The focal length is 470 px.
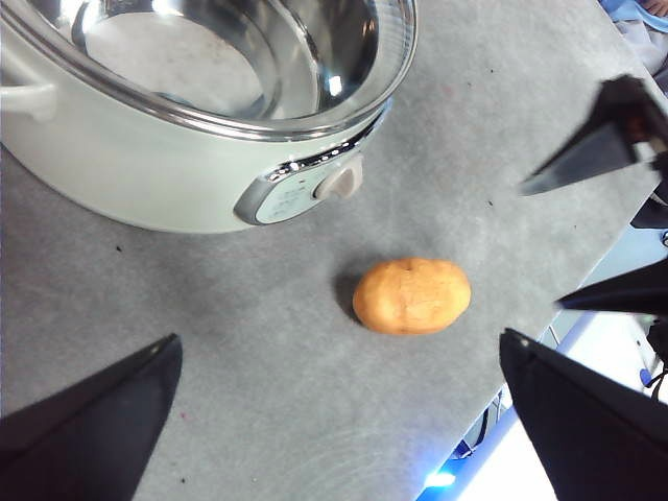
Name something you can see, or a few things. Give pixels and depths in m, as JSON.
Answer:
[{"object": "potato", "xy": [412, 296], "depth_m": 0.348}]

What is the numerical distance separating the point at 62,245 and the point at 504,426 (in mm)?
359

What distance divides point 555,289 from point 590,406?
0.43 metres

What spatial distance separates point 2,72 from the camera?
0.20 m

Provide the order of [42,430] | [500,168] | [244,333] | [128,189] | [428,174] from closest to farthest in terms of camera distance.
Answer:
[42,430]
[128,189]
[244,333]
[428,174]
[500,168]

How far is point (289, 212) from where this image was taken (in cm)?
29.9

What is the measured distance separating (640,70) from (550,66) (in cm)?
24.4

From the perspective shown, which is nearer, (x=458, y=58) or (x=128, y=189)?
(x=128, y=189)

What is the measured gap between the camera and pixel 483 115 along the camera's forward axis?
1.747 feet

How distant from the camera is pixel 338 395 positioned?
1.116 ft

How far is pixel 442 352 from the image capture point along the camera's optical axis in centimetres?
39.6

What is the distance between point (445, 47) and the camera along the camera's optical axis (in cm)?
54.3

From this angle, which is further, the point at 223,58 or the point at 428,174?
the point at 428,174

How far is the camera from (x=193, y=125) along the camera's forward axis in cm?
20.4

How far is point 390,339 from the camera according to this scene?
0.38 m

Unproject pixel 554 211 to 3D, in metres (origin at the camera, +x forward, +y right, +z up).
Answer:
(0.533, 0.238, 0.045)

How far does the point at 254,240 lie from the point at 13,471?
282mm

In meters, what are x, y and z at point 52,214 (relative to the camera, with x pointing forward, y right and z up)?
(0.294, -0.178, 0.023)
